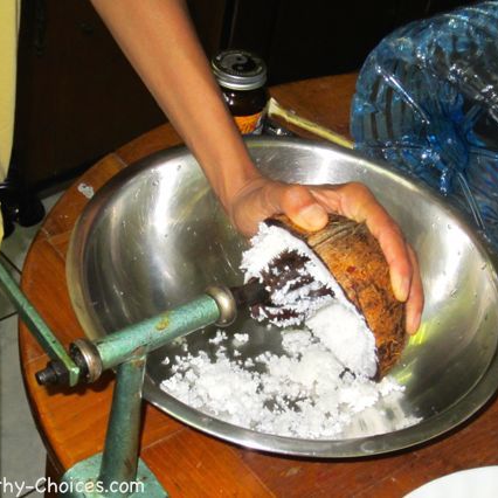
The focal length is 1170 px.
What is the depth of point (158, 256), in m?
0.823
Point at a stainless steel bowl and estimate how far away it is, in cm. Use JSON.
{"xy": [200, 250], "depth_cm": 83.9}
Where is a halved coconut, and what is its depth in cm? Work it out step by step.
Position in the image: (330, 290)
Endpoints: (260, 227), (400, 353)
Apparent size = sqrt((400 - 260)^2 + (353 - 227)^2) = 188 px
Real size: about 12.0 cm
Distance from the camera = focal length * real size / apparent size = 1170 * 12.0 / 188 = 74.7 cm
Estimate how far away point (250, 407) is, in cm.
74.3
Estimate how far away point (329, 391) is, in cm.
76.2
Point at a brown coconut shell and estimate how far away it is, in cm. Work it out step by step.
Position in the image: (359, 279)
Endpoints: (281, 215), (402, 350)
Apparent size = sqrt((402 - 281)^2 + (350 - 215)^2) = 181 px
Real size: about 11.4 cm
Distance from the camera = focal length * real size / apparent size = 1170 * 11.4 / 181 = 73.7 cm
